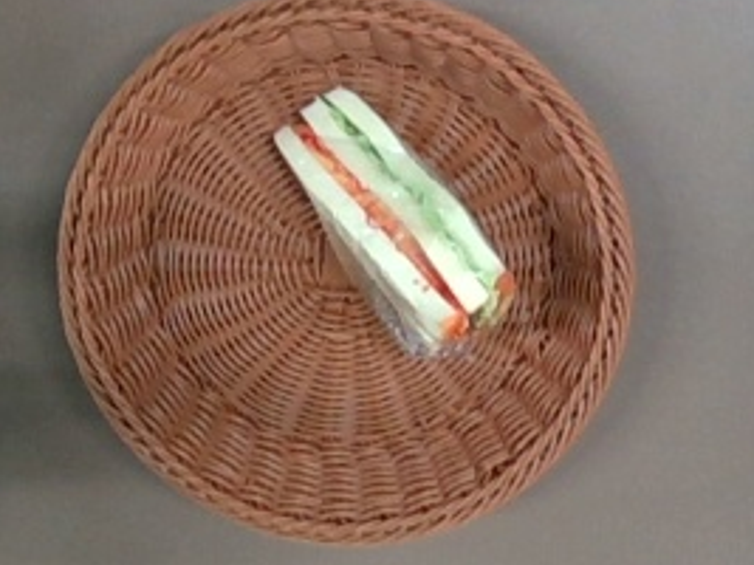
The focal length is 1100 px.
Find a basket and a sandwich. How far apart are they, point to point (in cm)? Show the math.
Basket: pixel (230, 351), depth ≈ 61.2 cm
Sandwich: pixel (419, 252), depth ≈ 49.6 cm
Offset across the image ≈ 11.9 cm
Depth offset = 61.2 − 49.6 = 11.6 cm
Total distance = √(offset across the image² + depth offset²) = √(11.9² + 11.6²) = 16.6 cm
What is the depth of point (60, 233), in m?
0.555
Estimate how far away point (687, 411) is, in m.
0.634
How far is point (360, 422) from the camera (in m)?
0.622
